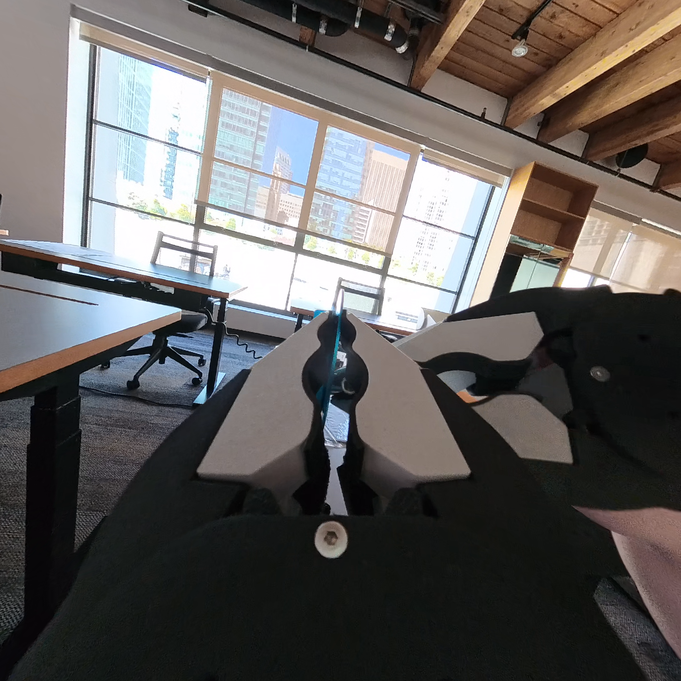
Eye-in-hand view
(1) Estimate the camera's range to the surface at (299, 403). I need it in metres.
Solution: approx. 0.08 m
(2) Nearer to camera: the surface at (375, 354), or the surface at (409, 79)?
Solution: the surface at (375, 354)
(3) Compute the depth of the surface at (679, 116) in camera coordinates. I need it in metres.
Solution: approx. 2.76 m
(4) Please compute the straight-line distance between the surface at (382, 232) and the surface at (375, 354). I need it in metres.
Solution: approx. 4.06 m
